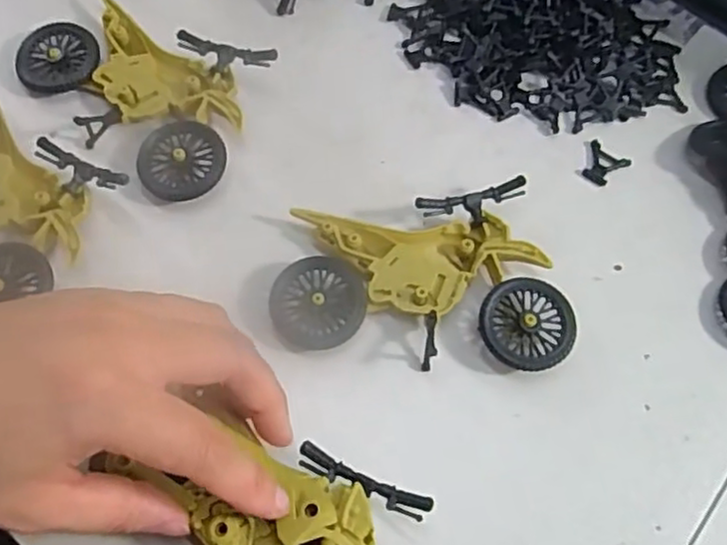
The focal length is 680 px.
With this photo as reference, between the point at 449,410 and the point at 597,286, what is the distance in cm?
8.5

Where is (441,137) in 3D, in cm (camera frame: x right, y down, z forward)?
(3.7, -6.4, 32.0)

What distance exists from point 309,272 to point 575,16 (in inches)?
7.29

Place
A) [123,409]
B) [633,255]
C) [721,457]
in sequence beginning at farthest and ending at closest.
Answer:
1. [633,255]
2. [721,457]
3. [123,409]

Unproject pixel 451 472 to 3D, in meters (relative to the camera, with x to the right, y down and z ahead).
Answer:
(0.034, 0.076, 0.258)

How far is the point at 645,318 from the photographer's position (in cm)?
28.6

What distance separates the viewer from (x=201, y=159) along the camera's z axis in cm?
29.1

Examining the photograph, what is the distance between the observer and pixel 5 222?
0.274m

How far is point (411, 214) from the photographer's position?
29.9 cm

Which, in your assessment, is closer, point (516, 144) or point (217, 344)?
point (217, 344)

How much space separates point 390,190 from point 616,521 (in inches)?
6.37

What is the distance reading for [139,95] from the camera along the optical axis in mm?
305

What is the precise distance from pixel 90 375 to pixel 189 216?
4.97 inches

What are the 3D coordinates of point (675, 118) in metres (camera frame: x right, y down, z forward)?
(0.152, -0.075, 0.331)

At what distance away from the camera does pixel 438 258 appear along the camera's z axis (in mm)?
283

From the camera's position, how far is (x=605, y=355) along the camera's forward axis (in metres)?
0.278

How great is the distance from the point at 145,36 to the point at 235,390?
0.189m

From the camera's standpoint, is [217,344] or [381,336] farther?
[381,336]

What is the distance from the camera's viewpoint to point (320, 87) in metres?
0.326

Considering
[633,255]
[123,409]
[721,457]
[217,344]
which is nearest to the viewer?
[123,409]

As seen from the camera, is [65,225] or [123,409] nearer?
[123,409]

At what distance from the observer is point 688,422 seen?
0.269 meters

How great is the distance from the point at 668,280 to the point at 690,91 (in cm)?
10.8
